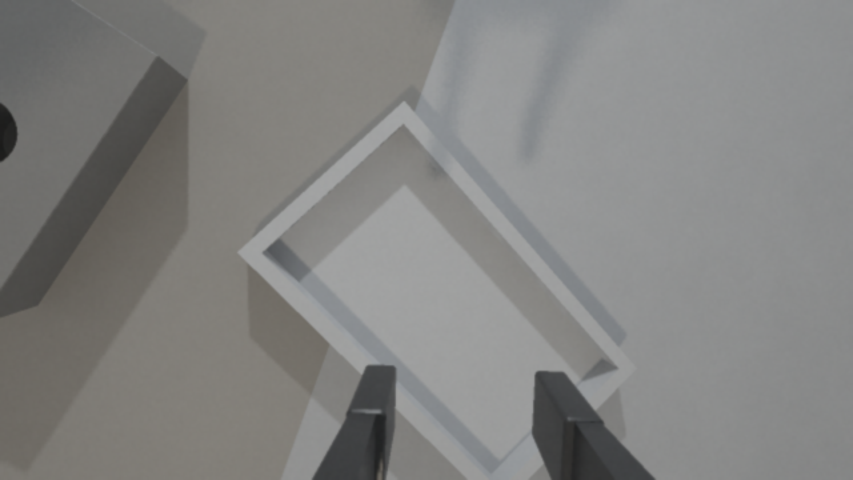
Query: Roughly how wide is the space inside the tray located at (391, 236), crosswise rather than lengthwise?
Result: 94 mm
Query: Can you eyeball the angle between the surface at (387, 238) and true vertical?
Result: 90 degrees
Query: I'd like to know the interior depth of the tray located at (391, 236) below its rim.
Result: 16 mm
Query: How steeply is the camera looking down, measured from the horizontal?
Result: 79 degrees
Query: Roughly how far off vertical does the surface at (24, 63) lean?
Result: 90 degrees
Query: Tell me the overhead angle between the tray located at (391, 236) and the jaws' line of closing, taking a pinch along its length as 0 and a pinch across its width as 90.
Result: 46 degrees
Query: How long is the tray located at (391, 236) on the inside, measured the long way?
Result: 180 mm
